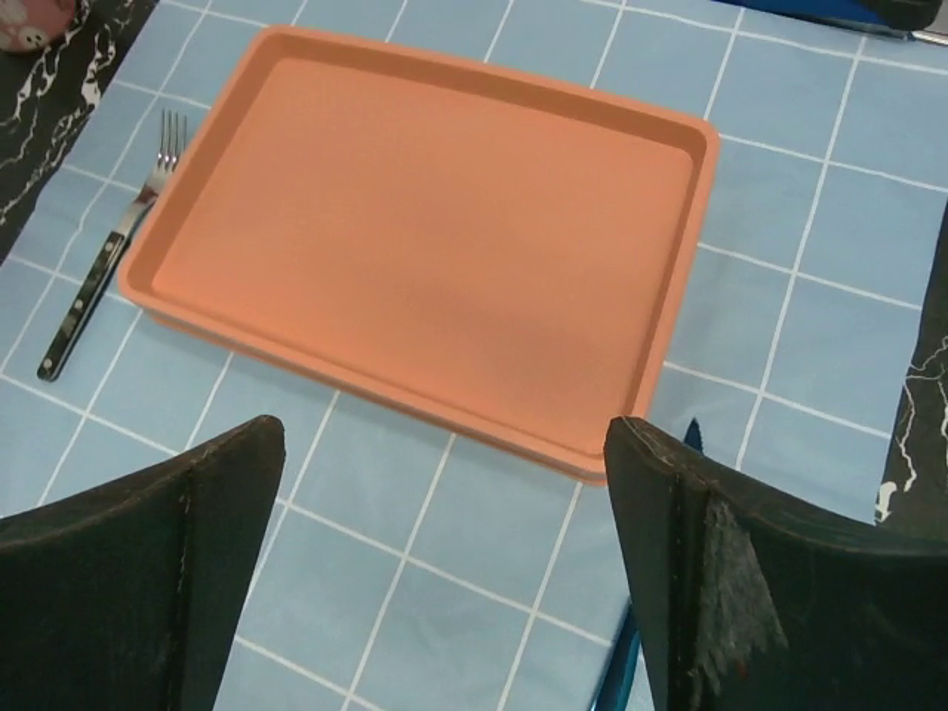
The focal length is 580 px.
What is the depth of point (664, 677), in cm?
10.9
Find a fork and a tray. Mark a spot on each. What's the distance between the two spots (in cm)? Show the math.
Fork: pixel (172, 141), depth: about 44.5 cm
Tray: pixel (449, 237), depth: about 38.2 cm
Offset across the image: about 23.4 cm
Depth offset = 44.5 - 38.2 = 6.3 cm
Distance = sqrt(offset across the image^2 + depth offset^2) = sqrt(23.4^2 + 6.3^2) = 24.2 cm
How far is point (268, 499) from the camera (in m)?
0.137
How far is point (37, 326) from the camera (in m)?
0.420
